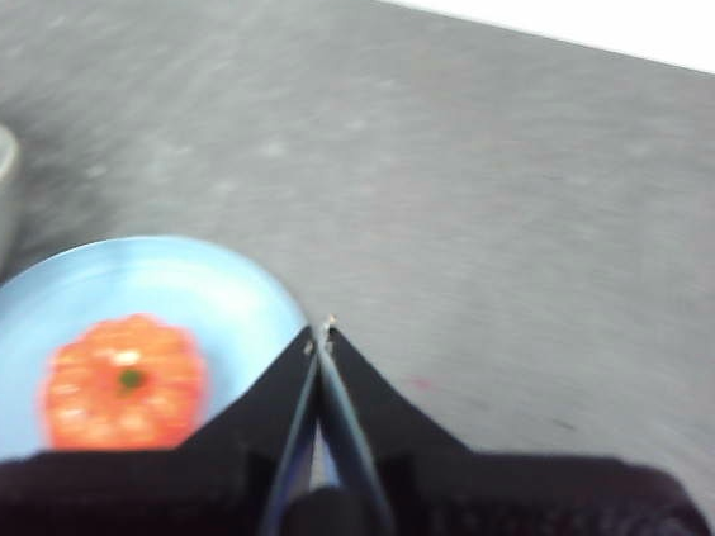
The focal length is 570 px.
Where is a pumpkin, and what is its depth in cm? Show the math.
Pixel: (124, 387)
Edge pixels: (46, 382), (204, 382)
Size in the image = 204 - 46 = 158 px
Physical size ~ 7.2 cm
Depth = focal length * physical size / size in the image = 570 * 7.2 / 158 = 26.0 cm
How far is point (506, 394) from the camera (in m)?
0.357
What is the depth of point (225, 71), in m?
0.563
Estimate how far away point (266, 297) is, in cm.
36.2
